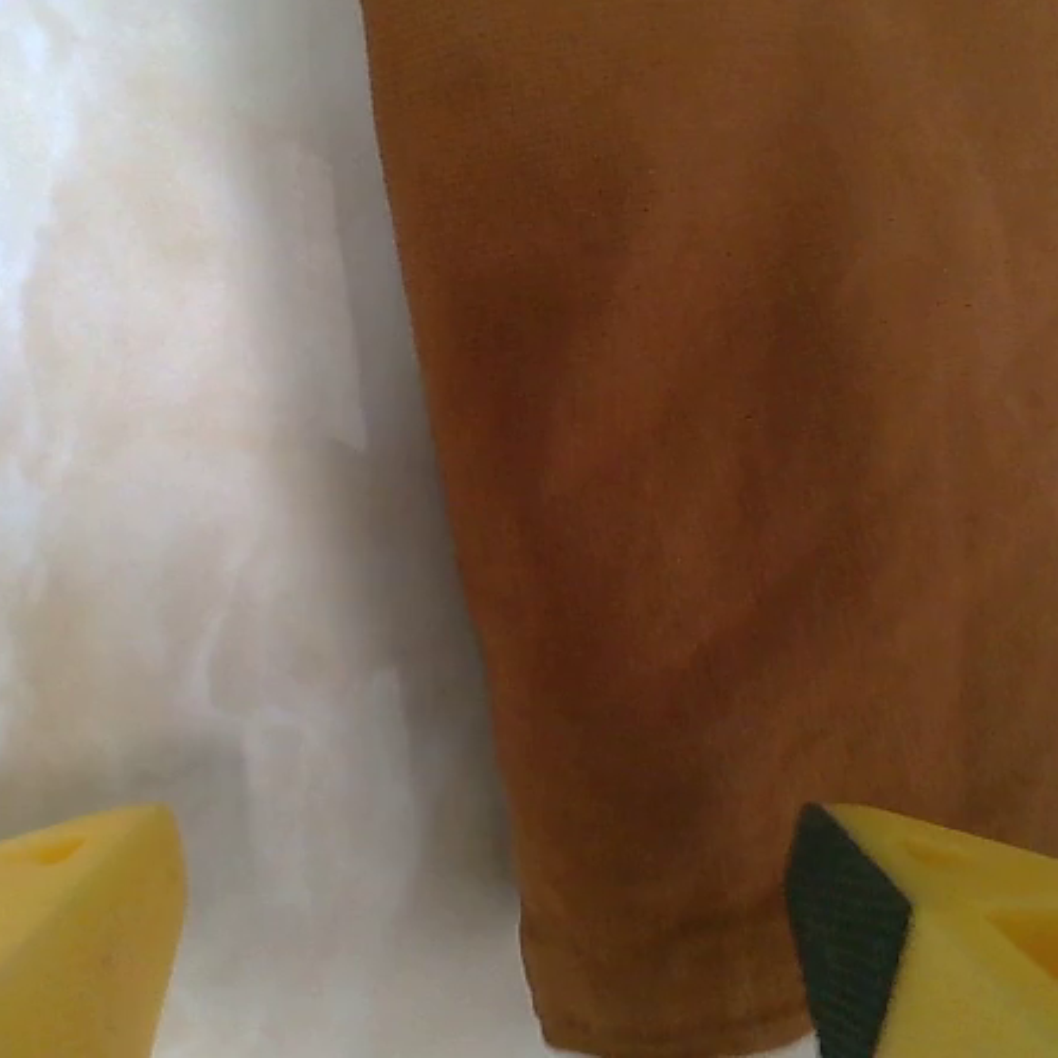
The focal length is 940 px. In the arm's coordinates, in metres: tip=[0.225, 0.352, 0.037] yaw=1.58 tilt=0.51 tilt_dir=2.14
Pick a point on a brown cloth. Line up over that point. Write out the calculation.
Brown cloth: at (823, 238)
Going straight down, the gripper lands at: (389, 730)
Error right in the picture ≈ 0.065 m
Error up in the picture ≈ 0.063 m
Picture right, in the arm's axes = (cos(yaw), sin(yaw)) = (cos(1.58), sin(1.58)) = (-0.009, 1.000)
Picture up, in the arm's axes = (-sin(yaw), cos(yaw)) = (-1.000, -0.009)
Move = error right · picture right + error up · picture up = 0.065 · (-0.009, 1.000) + 0.063 · (-1.000, -0.009) = (-0.064, 0.064) m
Target = tip + move = (0.225, 0.352) + (-0.064, 0.064) = (0.161, 0.416) m
Length of the move = √((-0.064)² + 0.064²) = 0.091 m
Lined up to begin with (within 0.02 m)? 0.091 ≥ 0.02, so no
